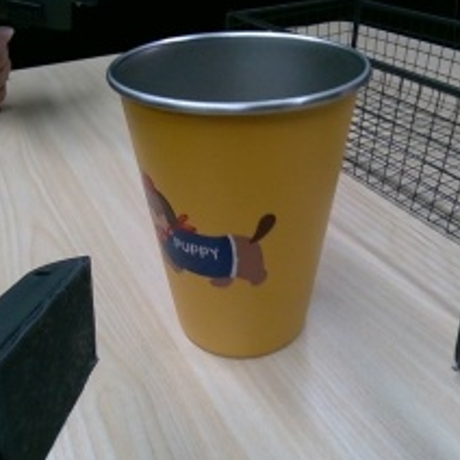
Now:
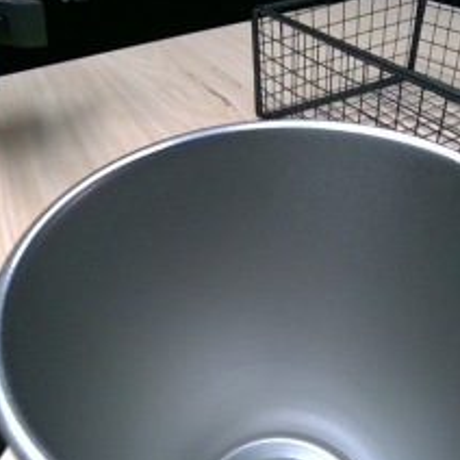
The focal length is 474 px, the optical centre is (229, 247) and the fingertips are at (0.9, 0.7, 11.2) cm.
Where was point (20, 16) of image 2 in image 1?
[54, 5]
